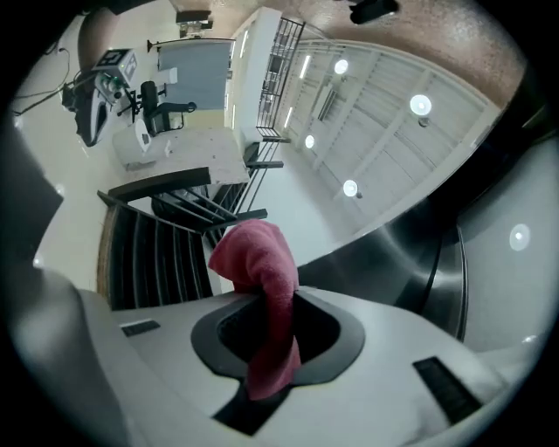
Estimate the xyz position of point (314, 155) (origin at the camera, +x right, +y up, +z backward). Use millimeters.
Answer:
(1413, 2503, -4858)

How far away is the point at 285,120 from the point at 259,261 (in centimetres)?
684.0

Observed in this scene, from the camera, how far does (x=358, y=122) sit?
3.034m

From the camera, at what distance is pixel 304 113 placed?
14.739ft

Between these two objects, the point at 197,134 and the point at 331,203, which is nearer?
the point at 197,134

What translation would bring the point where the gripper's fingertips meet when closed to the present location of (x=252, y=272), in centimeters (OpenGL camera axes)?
(-1.4, 1.1, 1.2)

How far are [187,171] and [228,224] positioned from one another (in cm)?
121.6

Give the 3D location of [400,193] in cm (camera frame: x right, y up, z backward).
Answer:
(306.4, 63.0, -258.7)

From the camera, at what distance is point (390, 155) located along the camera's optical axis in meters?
2.574

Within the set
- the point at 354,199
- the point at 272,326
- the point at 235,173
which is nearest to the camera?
the point at 272,326

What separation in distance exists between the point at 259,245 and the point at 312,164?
5.623 m

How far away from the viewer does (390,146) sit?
8.181 feet

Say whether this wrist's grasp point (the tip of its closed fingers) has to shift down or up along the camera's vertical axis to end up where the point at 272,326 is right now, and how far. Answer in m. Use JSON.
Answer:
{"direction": "down", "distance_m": 0.031}

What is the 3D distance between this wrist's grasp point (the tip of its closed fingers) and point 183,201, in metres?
1.816

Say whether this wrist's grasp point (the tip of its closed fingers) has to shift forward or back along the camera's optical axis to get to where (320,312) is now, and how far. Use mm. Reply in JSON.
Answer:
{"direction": "back", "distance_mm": 40}

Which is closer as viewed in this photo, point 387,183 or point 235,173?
point 235,173

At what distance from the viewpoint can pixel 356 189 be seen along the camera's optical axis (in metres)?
3.150

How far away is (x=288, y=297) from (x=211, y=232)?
8.847 feet

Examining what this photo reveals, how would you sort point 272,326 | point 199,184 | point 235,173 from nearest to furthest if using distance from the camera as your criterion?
point 272,326 → point 199,184 → point 235,173

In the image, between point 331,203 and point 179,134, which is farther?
point 331,203

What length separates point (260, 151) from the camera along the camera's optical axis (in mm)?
3829

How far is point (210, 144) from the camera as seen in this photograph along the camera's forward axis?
6.175 feet

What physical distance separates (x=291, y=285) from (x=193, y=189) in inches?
67.77

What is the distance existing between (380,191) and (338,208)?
149.5cm

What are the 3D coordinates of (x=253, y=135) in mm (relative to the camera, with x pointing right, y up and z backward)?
(-818, 2610, -3696)

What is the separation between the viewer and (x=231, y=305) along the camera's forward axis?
6.6 cm

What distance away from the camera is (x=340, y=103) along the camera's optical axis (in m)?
3.237
